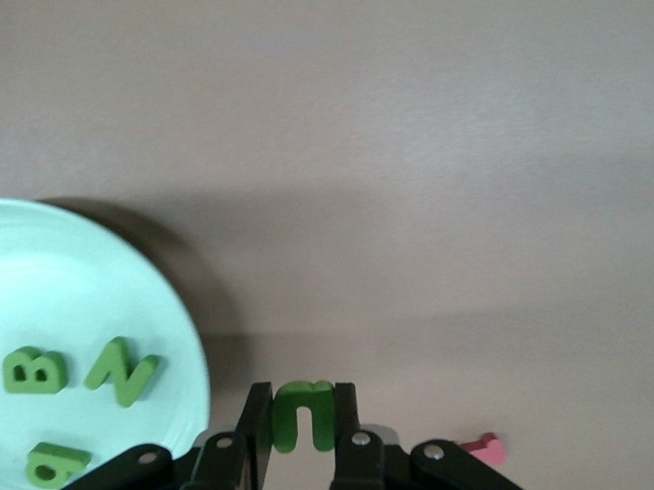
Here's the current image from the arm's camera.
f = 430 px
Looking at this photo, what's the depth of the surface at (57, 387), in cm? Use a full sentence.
The surface at (57, 387) has a depth from the camera of 23.5 centimeters.
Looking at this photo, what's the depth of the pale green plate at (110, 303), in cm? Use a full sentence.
The pale green plate at (110, 303) has a depth from the camera of 23.6 centimeters.
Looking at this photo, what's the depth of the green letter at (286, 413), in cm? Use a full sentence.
The green letter at (286, 413) has a depth from the camera of 14.5 centimeters.
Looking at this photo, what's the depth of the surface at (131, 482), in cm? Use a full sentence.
The surface at (131, 482) has a depth from the camera of 9.9 centimeters.
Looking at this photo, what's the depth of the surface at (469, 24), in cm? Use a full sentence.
The surface at (469, 24) has a depth from the camera of 21.7 centimeters.
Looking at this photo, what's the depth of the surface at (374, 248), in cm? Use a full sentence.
The surface at (374, 248) has a depth from the camera of 23.4 centimeters.
